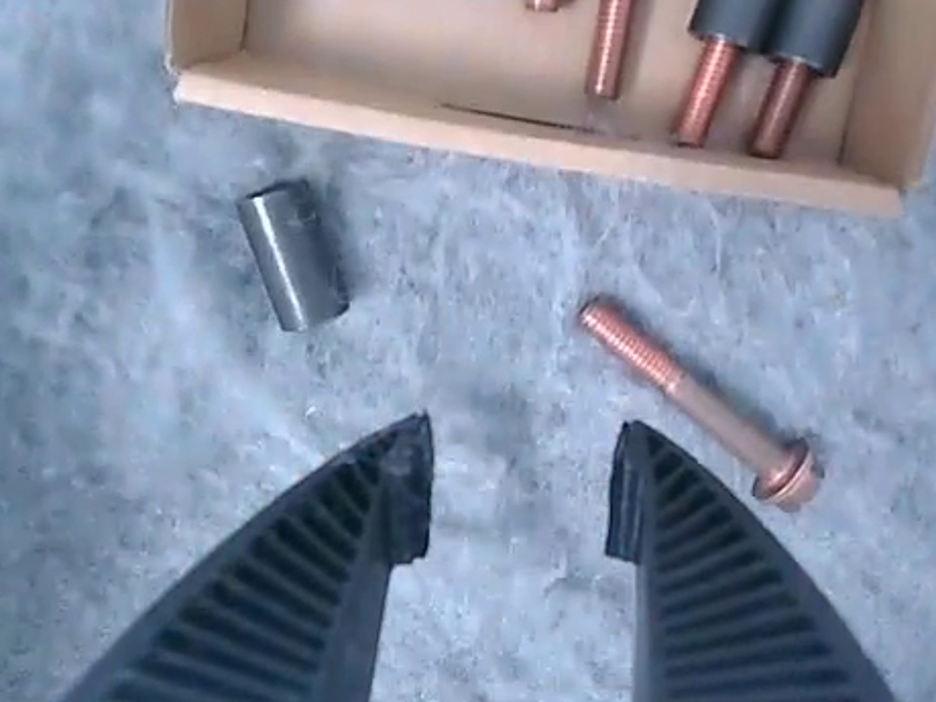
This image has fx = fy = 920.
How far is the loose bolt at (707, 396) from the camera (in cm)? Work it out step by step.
Actual size ~ 7.5 cm
Edge pixels: (605, 297), (811, 497)
Size in pixels = sqrt((811 - 605)**2 + (497 - 297)**2) = 287 px
Depth = focal length * actual size / size in pixels = 920 * 7.5 / 287 = 24.0 cm
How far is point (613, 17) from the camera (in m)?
0.222
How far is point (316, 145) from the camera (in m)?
0.238
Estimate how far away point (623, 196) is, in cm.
23.8
